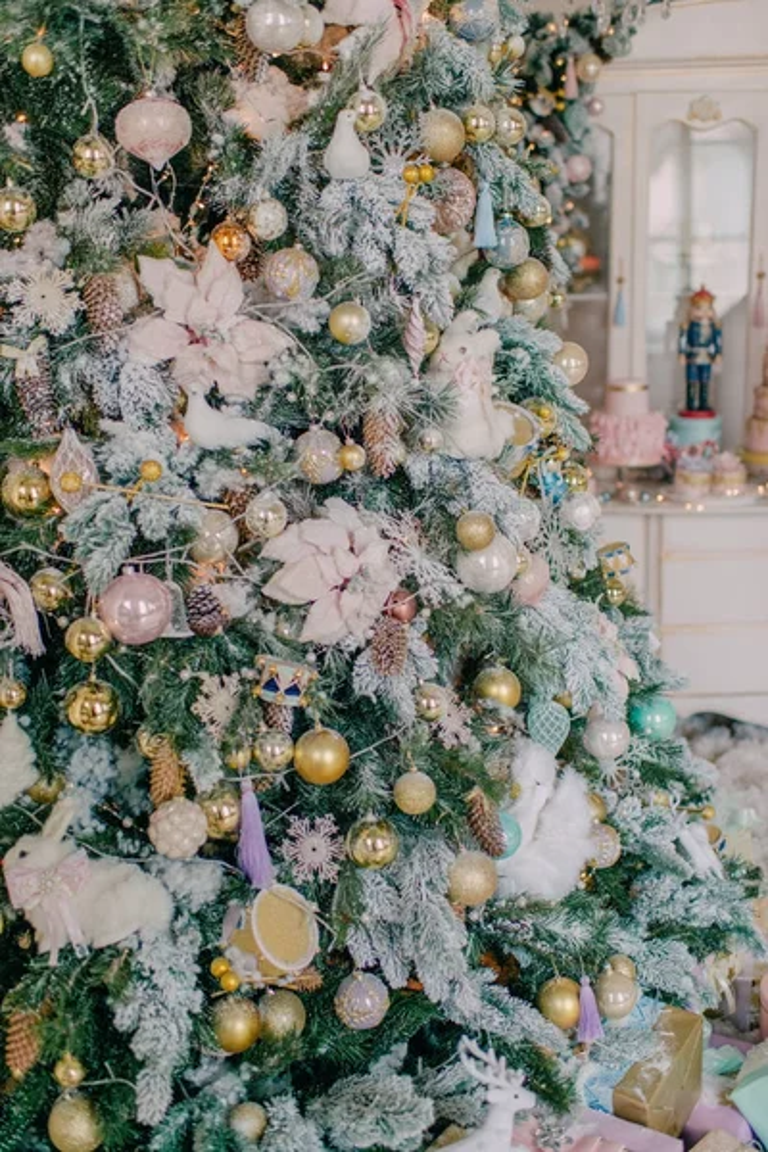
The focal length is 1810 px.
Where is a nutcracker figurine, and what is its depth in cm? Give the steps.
Pixel: (699, 352)
Endpoints: (697, 415), (703, 287)
Size in the image = √((703 - 697)² + (415 - 287)²) = 128 px
Physical size ≈ 27.7 cm
Distance = focal length × physical size / size in the image = 1810 × 27.7 / 128 = 391.7 cm
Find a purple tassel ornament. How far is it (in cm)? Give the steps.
Pixel: (254, 840)
Endpoints: (244, 780), (260, 888)
Size in the image = √((260 - 244)² + (888 - 780)²) = 109 px
Physical size ≈ 12.5 cm
Distance = focal length × physical size / size in the image = 1810 × 12.5 / 109 = 207.6 cm
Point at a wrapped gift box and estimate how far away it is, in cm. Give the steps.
Pixel: (665, 1076)
Endpoints: (644, 1124), (694, 1012)
Size in the image = √((694 - 644)² + (1124 - 1012)²) = 123 px
Physical size ≈ 15.3 cm
Distance = focal length × physical size / size in the image = 1810 × 15.3 / 123 = 225.1 cm
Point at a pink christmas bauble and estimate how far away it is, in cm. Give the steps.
Pixel: (137, 607)
Endpoints: (104, 621), (169, 594)
Size in the image = √((169 - 104)² + (621 - 594)²) = 70 px
Physical size ≈ 7.9 cm
Distance = focal length × physical size / size in the image = 1810 × 7.9 / 70 = 204.3 cm
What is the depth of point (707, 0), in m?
3.582
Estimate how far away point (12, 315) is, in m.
2.113
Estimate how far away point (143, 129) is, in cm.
203.9
